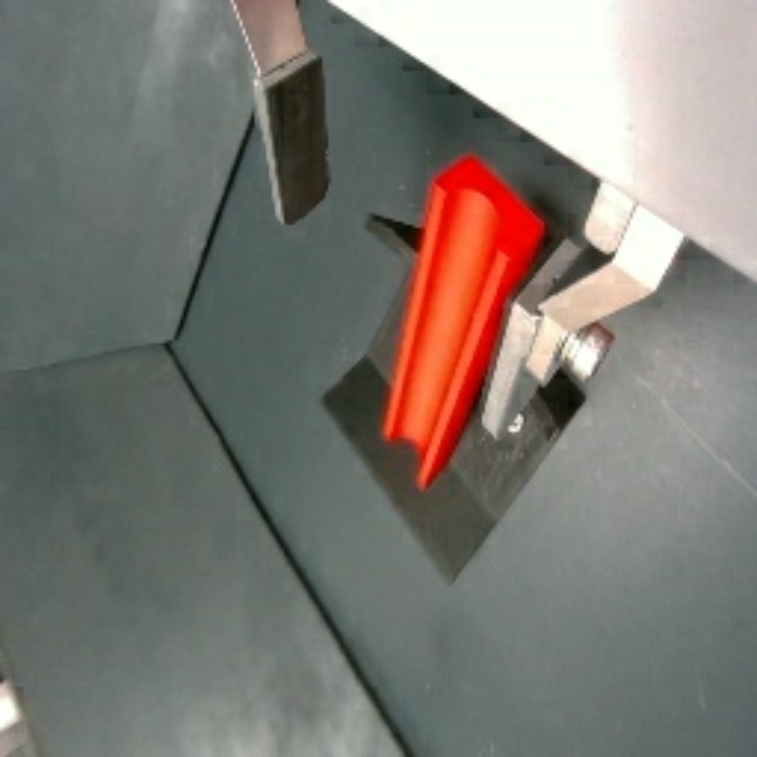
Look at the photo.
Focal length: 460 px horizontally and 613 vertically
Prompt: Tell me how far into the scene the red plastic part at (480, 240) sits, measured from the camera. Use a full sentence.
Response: The camera depth at the red plastic part at (480, 240) is 184 mm.

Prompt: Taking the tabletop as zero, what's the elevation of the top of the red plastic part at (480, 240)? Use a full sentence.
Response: Measured up from the tabletop, the highest point of the red plastic part at (480, 240) is at 110 mm.

